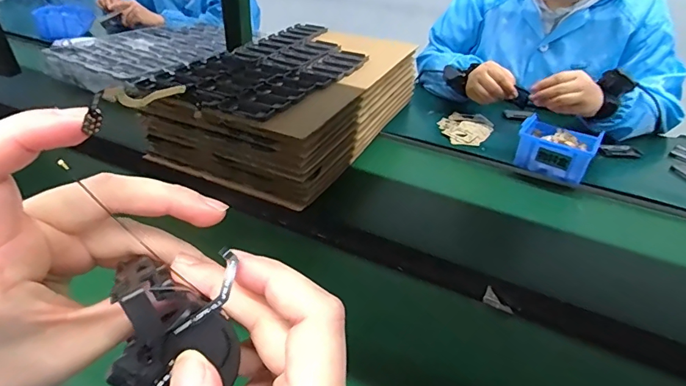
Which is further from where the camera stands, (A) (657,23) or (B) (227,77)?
(A) (657,23)

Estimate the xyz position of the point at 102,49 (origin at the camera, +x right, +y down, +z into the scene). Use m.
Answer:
(-0.589, -0.350, 1.078)

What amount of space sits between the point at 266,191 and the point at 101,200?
0.47 metres

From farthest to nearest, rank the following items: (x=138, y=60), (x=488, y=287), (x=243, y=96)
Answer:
1. (x=138, y=60)
2. (x=243, y=96)
3. (x=488, y=287)

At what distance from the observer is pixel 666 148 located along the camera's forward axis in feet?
2.96

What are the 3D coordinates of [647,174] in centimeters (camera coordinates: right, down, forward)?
(56.6, -3.3, 81.7)

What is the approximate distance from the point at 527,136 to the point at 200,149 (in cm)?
53.7

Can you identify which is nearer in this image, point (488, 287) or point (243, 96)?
point (488, 287)

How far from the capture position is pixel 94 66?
3.247 feet

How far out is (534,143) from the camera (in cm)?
74.7

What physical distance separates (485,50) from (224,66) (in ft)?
2.11

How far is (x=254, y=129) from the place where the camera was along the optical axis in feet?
1.97

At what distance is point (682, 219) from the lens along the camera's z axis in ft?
2.29

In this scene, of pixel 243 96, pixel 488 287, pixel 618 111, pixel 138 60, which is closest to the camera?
pixel 488 287

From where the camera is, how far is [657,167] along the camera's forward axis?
842 millimetres

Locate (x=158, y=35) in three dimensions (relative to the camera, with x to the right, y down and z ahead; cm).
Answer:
(-50.5, -43.1, 120.4)

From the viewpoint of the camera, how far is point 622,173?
834 mm

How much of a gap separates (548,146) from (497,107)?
0.30 metres

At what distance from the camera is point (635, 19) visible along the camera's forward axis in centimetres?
93.0

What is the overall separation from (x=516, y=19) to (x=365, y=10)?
64.27 inches

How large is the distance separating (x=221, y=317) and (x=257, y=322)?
0.01 metres

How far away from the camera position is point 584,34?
0.98 m

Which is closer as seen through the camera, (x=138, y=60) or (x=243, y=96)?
(x=243, y=96)
